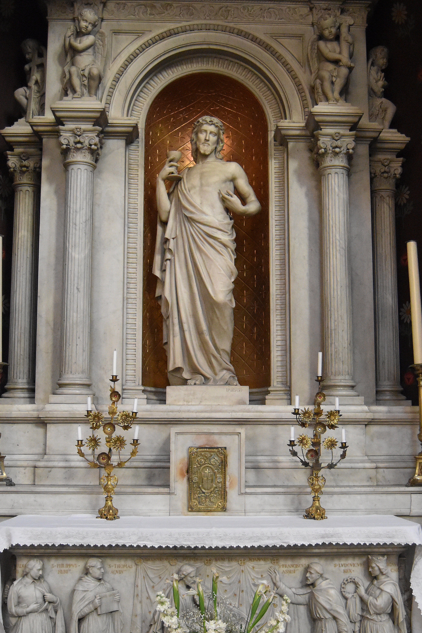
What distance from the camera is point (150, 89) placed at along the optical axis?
6829 mm

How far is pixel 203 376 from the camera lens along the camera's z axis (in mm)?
6191

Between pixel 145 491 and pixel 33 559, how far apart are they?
3.30ft

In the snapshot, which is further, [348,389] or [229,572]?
[348,389]

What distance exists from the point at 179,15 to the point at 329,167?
1.76m

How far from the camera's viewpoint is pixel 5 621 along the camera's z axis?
474 cm

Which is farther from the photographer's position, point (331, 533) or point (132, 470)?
point (132, 470)

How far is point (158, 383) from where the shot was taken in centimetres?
671

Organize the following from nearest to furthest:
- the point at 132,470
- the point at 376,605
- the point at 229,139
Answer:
the point at 376,605, the point at 132,470, the point at 229,139

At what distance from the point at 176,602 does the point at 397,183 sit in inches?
168

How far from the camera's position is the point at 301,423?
16.5ft

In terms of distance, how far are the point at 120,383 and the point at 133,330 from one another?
43cm

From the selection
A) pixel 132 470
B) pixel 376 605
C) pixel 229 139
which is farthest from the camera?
pixel 229 139

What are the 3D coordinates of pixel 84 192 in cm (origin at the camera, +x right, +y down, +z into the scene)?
(-92, -91, 623)

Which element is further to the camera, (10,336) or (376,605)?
(10,336)

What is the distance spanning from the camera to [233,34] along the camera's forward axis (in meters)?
6.77

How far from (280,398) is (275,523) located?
1.64 meters

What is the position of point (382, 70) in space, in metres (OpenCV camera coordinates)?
(1.37, -1.96, 6.82)

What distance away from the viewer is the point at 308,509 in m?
5.04

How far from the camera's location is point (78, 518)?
16.1ft

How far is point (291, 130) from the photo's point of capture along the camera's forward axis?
6.56 m

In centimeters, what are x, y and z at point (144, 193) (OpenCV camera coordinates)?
(-53, -97, 672)

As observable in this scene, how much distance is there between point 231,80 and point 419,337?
2.81 meters
